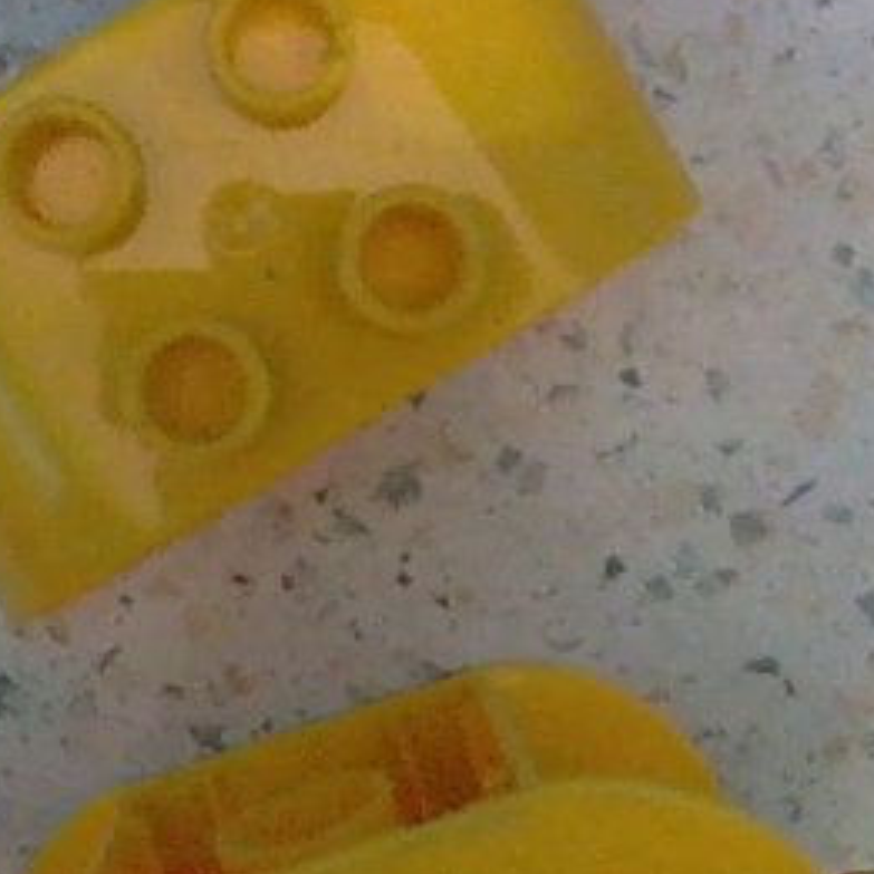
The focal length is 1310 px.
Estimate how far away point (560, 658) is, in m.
0.108
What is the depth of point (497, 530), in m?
0.107
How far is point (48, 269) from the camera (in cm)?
8.6
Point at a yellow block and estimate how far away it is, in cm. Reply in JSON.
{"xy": [363, 145], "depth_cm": 8.5}
